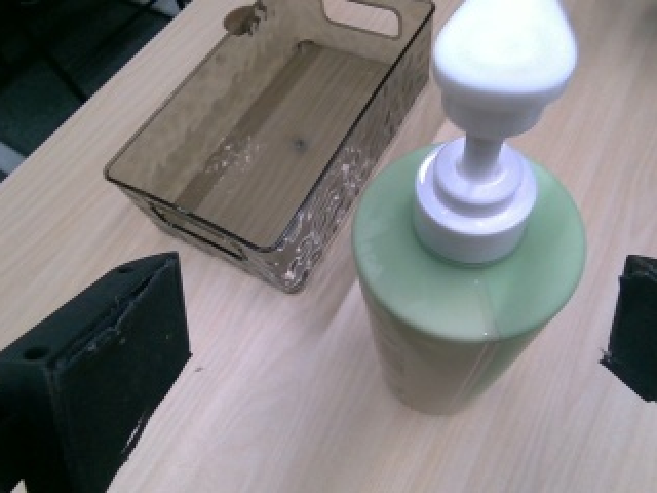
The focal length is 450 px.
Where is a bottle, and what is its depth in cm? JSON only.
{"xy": [471, 245], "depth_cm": 12.7}
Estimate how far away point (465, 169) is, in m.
0.12
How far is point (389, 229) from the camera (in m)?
0.15
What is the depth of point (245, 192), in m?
0.40
